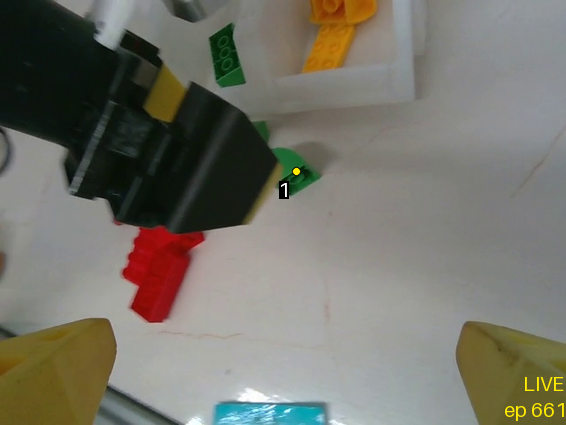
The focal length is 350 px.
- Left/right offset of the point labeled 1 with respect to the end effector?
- 0.9cm to the right
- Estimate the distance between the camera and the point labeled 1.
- approx. 27.6cm
